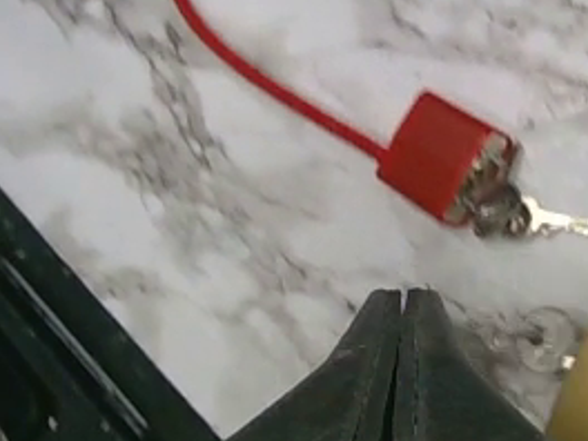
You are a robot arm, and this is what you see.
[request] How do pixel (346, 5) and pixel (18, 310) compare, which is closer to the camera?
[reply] pixel (346, 5)
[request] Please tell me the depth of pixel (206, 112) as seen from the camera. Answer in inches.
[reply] 13.9
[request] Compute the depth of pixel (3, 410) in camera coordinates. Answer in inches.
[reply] 14.7
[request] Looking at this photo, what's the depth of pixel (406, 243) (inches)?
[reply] 11.3
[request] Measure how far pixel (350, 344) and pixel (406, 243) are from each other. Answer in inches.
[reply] 6.8
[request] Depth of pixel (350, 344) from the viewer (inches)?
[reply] 4.7
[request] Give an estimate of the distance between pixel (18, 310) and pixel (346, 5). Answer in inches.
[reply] 7.5
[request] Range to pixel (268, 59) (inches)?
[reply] 13.3
